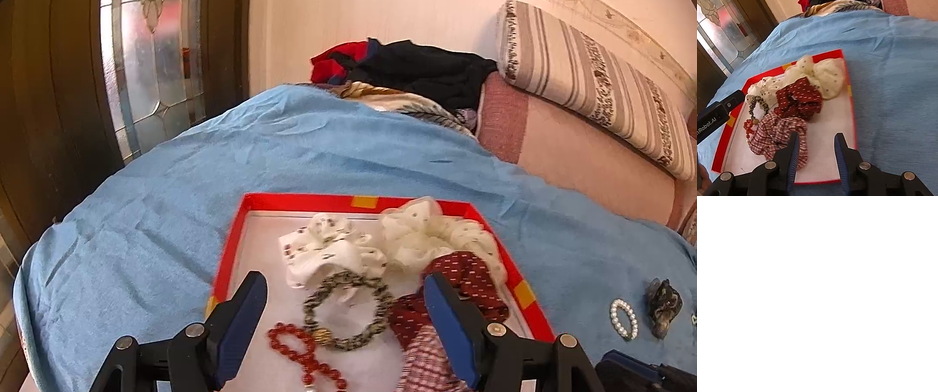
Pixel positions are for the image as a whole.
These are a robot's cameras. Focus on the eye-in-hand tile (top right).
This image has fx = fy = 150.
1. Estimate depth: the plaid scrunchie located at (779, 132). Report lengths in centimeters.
19 centimeters
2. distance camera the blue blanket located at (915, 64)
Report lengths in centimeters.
24 centimeters
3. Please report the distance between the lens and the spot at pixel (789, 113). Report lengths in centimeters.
22 centimeters
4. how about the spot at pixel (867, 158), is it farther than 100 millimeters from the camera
yes
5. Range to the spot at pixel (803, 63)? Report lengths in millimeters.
300 millimeters
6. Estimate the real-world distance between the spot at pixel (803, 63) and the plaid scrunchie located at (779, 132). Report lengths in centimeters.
16 centimeters
